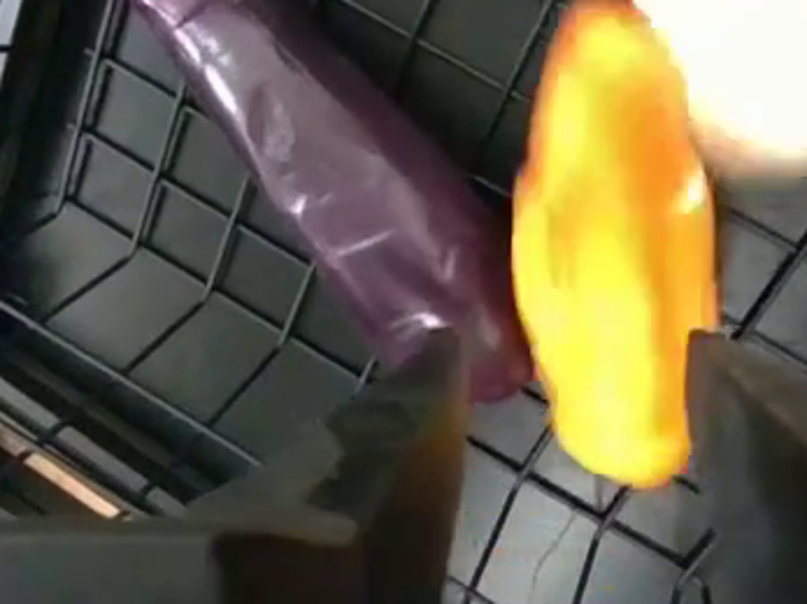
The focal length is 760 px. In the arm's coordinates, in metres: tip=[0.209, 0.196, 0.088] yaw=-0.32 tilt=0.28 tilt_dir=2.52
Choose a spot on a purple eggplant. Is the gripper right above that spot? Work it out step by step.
Purple eggplant: at (305, 180)
Spot straight below the gripper: (617, 275)
Error right in the image: about -0.071 m
Error up in the image: about 0.014 m
Image right, in the arm's axes = (cos(yaw), sin(yaw)) = (cos(-0.32), sin(-0.32)) = (0.949, -0.315)
Image up, in the arm's axes = (-sin(yaw), cos(yaw)) = (0.315, 0.949)
Move = error right * image right + error up * image up = -0.071 * (0.949, -0.315) + 0.014 * (0.315, 0.949) = (-0.063, 0.036) m
New position = tip + move = (0.209, 0.196) + (-0.063, 0.036) = (0.146, 0.232) m
Distance to move = sqrt((-0.063)^2 + 0.036^2) = 0.073 m
Lined up (within 0.02 m)? 0.073 >= 0.02, so no
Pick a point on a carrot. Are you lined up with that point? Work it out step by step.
Carrot: at (624, 303)
Spot straight below the gripper: (617, 275)
Error right in the image: about 0.001 m
Error up in the image: about -0.006 m
Image right, in the arm's axes = (cos(yaw), sin(yaw)) = (cos(-0.32), sin(-0.32)) = (0.949, -0.315)
Image up, in the arm's axes = (-sin(yaw), cos(yaw)) = (0.315, 0.949)
Move = error right * image right + error up * image up = 0.001 * (0.949, -0.315) + (-0.006) * (0.315, 0.949) = (-0.001, -0.006) m
New position = tip + move = (0.209, 0.196) + (-0.001, -0.006) = (0.208, 0.190) m
Distance to move = sqrt((-0.001)^2 + (-0.006)^2) = 0.006 m
Lined up (within 0.02 m)? 0.006 < 0.02, so yes
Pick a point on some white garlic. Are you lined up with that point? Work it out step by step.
White garlic: at (756, 47)
Spot straight below the gripper: (617, 275)
Error right in the image: about 0.023 m
Error up in the image: about 0.043 m
Image right, in the arm's axes = (cos(yaw), sin(yaw)) = (cos(-0.32), sin(-0.32)) = (0.949, -0.315)
Image up, in the arm's axes = (-sin(yaw), cos(yaw)) = (0.315, 0.949)
Move = error right * image right + error up * image up = 0.023 * (0.949, -0.315) + 0.043 * (0.315, 0.949) = (0.035, 0.034) m
New position = tip + move = (0.209, 0.196) + (0.035, 0.034) = (0.244, 0.230) m
Distance to move = sqrt(0.035^2 + 0.034^2) = 0.049 m
Lined up (within 0.02 m)? 0.049 >= 0.02, so no
